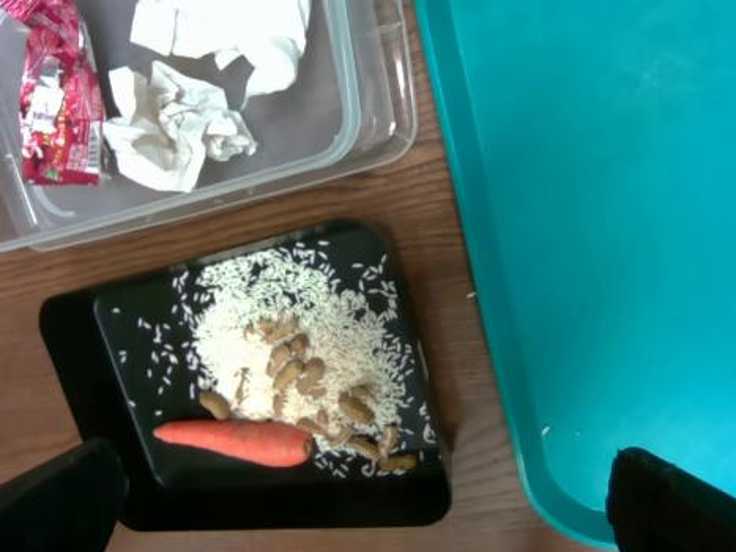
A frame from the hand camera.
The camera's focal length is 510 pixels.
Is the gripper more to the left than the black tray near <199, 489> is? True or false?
False
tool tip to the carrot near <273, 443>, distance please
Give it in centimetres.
Roughly 26.8 centimetres
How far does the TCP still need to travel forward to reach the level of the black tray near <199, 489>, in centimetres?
Roughly 22.0 centimetres
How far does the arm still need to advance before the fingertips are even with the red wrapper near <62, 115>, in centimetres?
Roughly 27.3 centimetres
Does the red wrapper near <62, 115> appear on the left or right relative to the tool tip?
Left
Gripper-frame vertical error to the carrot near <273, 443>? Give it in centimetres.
17.6 centimetres down
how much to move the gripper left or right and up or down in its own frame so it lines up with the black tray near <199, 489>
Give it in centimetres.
13.3 centimetres left, 25.1 centimetres down
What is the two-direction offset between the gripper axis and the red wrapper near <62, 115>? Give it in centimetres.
19.8 centimetres left, 2.6 centimetres up
